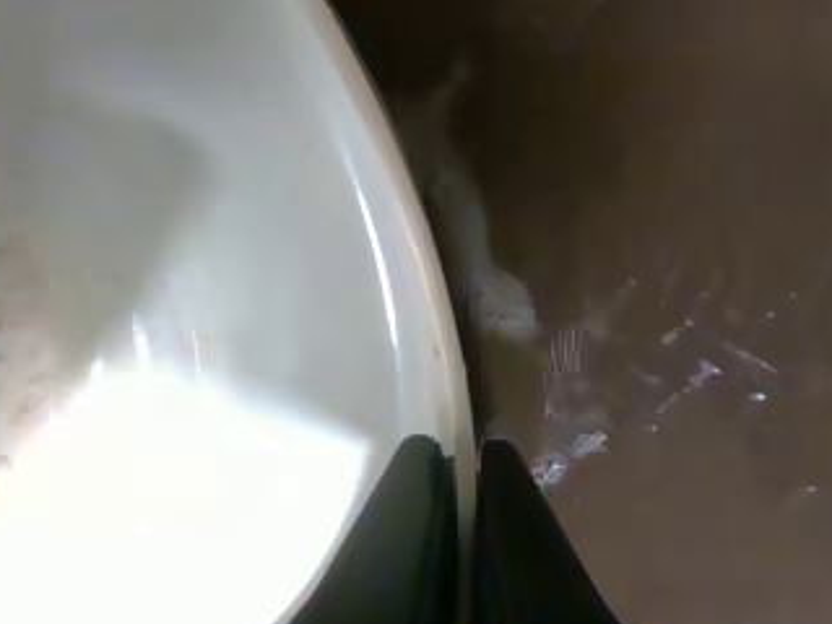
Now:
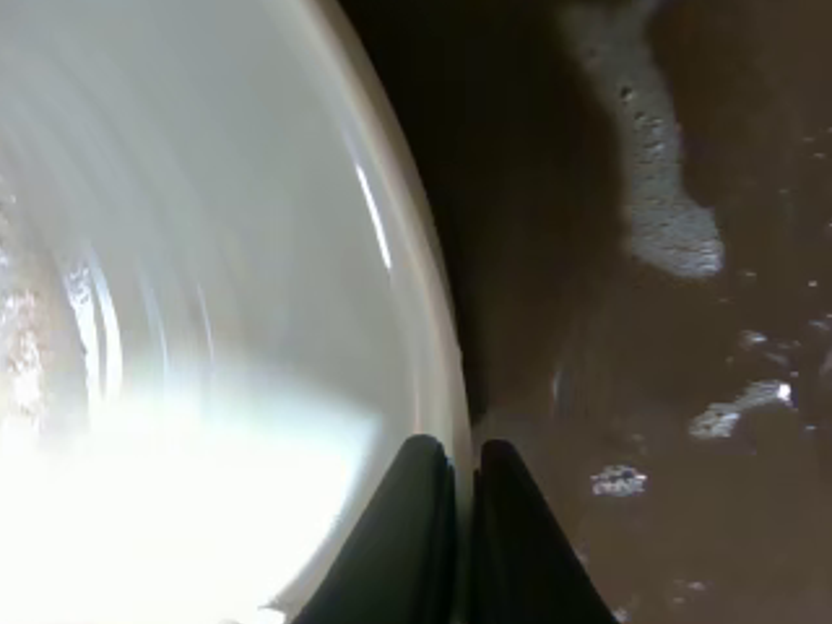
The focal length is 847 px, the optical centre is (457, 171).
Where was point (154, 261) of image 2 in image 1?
[25, 342]
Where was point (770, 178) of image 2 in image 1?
[570, 248]
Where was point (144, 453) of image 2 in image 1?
[28, 525]
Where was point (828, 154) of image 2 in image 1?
[616, 226]
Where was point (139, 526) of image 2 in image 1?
[28, 596]
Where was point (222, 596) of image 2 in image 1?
out of view
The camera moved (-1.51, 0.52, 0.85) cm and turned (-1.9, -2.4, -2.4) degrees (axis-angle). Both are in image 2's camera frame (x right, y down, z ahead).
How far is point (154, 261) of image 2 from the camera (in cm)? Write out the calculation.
Same point in image 1: (25, 342)
Lens distortion: small
Without the rotation = (25, 342) rotated by (1.9, 2.4, 2.4) degrees = (65, 293)
Disparity in x = 65 - 154 = -89 px
Pixels from centre = 65 - 457 = -392 px
Depth = (focal length * move right - pixels from centre * move ahead) / disparity = (847 * (-1.51) - (-392) * 0.85) / (-89) = (-1278.97 - (-333.2)) / (-89) = -945.77 / (-89) = 10.6 cm
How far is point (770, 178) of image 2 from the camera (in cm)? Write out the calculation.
Same point in image 1: (570, 248)
Lens distortion: small
Without the rotation = (570, 248) rotated by (1.9, 2.4, 2.4) degrees = (603, 226)
Disparity in x = 603 - 770 = -167 px
Pixels from centre = 603 - 457 = 146 px
Depth = (focal length * move right - pixels from centre * move ahead) / disparity = (847 * (-1.51) - 146 * 0.85) / (-167) = (-1278.97 - 124.1) / (-167) = -1403.07 / (-167) = 8.4 cm
